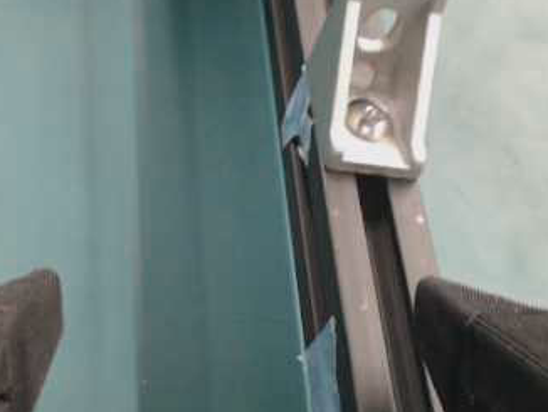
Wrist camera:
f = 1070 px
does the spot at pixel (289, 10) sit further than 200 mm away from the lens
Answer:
yes
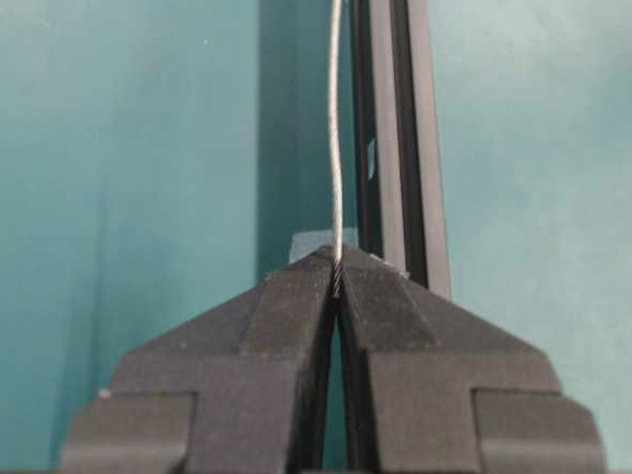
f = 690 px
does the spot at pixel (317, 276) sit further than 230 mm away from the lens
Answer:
no
